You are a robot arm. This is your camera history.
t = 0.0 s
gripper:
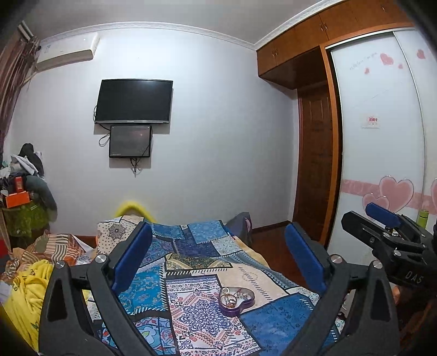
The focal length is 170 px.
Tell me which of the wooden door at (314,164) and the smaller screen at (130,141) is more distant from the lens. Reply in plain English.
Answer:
Of the wooden door at (314,164) and the smaller screen at (130,141), the one with the larger depth is the wooden door.
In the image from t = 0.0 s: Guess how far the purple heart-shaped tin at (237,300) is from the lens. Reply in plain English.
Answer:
In camera coordinates, the purple heart-shaped tin at (237,300) has a depth of 0.36m.
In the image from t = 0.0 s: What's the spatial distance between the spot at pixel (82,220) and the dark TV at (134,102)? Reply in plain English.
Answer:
The segment joining the spot at pixel (82,220) and the dark TV at (134,102) has a length of 1.26m.
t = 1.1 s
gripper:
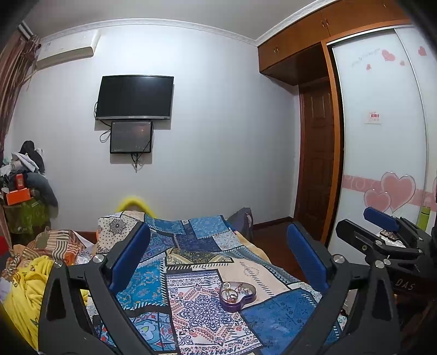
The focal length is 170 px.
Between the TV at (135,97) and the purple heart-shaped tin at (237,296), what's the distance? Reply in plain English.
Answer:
Straight-line distance, the TV at (135,97) to the purple heart-shaped tin at (237,296): 1.58m.
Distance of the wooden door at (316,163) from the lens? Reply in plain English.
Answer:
Looking through the camera, the wooden door at (316,163) is about 1.85m away.
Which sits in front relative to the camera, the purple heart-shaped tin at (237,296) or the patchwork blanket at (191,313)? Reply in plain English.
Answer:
Of the purple heart-shaped tin at (237,296) and the patchwork blanket at (191,313), the lower depth value goes to the patchwork blanket.
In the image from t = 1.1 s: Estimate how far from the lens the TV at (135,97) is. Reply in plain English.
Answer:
The distance from the camera to the TV at (135,97) is 1.26m.
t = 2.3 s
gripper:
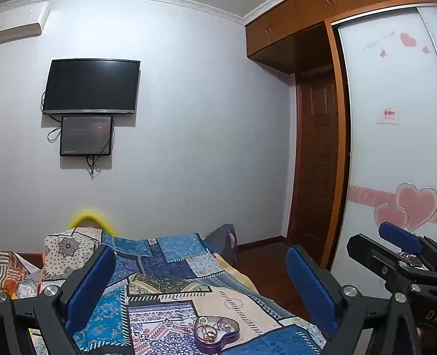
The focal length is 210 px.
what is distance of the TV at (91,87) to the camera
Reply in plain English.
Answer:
The distance from the camera to the TV at (91,87) is 1.19m.
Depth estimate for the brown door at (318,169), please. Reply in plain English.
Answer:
The depth of the brown door at (318,169) is 1.96m.
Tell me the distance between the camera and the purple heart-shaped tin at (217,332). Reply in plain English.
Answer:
Along the camera's viewing axis, the purple heart-shaped tin at (217,332) is 0.35m out.
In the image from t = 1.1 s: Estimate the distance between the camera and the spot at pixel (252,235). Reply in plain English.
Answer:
Along the camera's viewing axis, the spot at pixel (252,235) is 1.68m out.
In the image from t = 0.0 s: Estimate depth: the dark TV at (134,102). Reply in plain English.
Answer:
The depth of the dark TV at (134,102) is 1.27m.
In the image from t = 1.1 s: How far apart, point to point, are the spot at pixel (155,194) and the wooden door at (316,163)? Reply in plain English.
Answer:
The Euclidean distance from the spot at pixel (155,194) to the wooden door at (316,163) measures 1.90m.
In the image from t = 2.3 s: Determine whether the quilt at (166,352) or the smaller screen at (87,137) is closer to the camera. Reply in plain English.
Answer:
Between the quilt at (166,352) and the smaller screen at (87,137), the lens is nearest to the quilt.
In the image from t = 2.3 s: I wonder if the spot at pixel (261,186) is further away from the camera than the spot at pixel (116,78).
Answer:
yep
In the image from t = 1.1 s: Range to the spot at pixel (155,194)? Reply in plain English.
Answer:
From where the picture was taken, the spot at pixel (155,194) is about 1.52m away.
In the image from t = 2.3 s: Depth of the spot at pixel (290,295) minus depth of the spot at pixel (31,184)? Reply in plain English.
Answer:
The spot at pixel (290,295) sits deeper in the scene than the spot at pixel (31,184), by 0.30m.
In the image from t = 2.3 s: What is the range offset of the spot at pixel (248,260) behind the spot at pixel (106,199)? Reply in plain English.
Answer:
Behind the spot at pixel (106,199), at a greater camera distance, sits the spot at pixel (248,260), by 0.53m.
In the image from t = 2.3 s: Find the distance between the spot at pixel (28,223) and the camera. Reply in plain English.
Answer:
The camera is separated from the spot at pixel (28,223) by 1.06m.
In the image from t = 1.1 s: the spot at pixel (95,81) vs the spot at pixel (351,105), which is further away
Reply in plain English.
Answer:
In terms of distance to the camera, between the spot at pixel (95,81) and the spot at pixel (351,105) the larger belongs to the spot at pixel (95,81).
